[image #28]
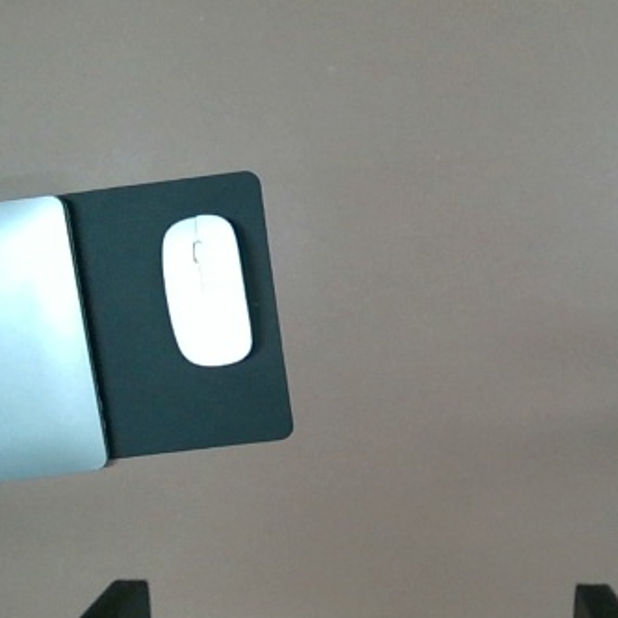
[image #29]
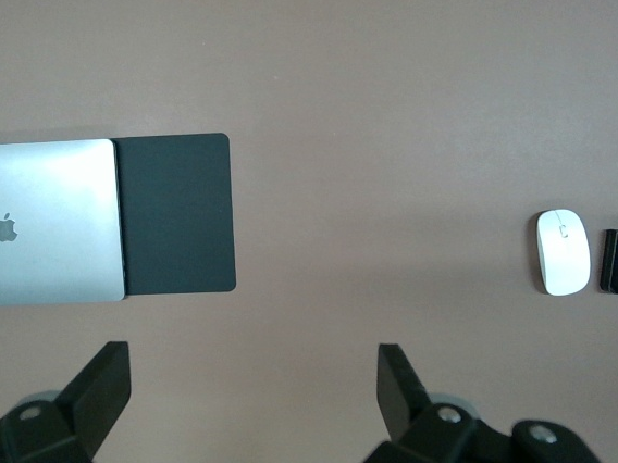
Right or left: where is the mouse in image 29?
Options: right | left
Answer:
right
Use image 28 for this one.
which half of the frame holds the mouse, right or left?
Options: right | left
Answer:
left
